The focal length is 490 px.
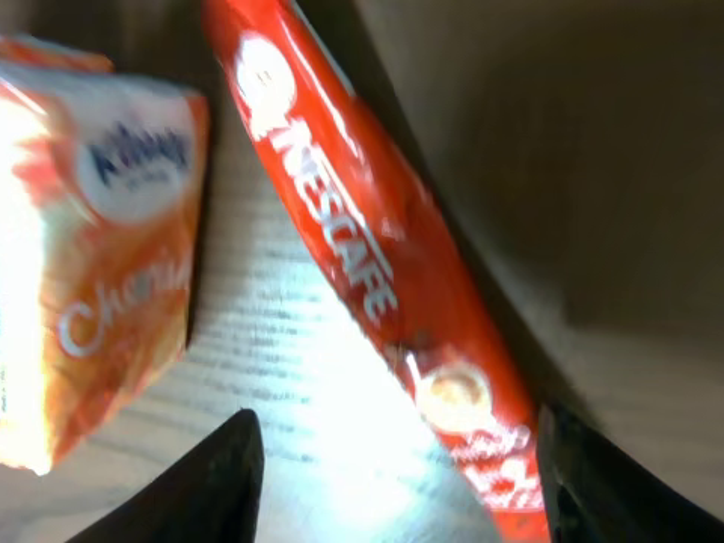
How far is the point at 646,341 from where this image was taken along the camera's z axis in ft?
0.364

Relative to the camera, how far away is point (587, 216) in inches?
4.19

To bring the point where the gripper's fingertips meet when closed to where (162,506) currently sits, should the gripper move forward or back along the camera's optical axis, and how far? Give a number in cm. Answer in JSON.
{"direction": "back", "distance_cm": 3.2}

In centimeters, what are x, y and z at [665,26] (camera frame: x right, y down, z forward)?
(6.0, -4.8, 9.2)

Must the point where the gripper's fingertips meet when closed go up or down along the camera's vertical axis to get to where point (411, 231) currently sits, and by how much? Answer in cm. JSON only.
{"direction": "up", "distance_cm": 4.3}

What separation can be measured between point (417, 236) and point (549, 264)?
3.3 centimetres

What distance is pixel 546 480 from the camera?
8.1cm

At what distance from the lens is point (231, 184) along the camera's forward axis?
0.125 m

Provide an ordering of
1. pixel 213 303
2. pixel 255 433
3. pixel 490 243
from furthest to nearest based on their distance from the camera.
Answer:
pixel 213 303 > pixel 490 243 > pixel 255 433

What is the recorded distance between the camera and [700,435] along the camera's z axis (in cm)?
11.4

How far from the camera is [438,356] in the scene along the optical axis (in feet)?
0.364

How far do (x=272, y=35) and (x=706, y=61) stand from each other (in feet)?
0.282

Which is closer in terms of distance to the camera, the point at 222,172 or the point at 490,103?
the point at 490,103

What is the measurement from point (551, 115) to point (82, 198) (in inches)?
3.64

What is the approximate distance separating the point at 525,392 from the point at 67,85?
0.110 meters

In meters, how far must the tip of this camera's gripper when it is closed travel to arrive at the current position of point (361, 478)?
0.055

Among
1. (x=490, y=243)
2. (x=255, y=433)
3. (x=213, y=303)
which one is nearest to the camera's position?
(x=255, y=433)

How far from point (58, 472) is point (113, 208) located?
0.414ft

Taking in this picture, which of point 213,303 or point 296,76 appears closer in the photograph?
point 296,76

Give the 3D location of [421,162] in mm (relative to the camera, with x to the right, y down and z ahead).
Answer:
(14, -25, 112)

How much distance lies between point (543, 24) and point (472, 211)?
0.041 metres

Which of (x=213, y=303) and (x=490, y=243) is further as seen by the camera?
(x=213, y=303)

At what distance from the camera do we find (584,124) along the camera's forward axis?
0.101 meters

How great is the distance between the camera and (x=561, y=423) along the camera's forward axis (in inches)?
3.17

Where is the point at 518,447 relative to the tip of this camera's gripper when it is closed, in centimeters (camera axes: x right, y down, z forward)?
(3.2, 0.7, 1.8)

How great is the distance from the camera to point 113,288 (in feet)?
0.331

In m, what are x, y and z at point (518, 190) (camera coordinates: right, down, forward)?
(0.035, -0.018, 0.109)
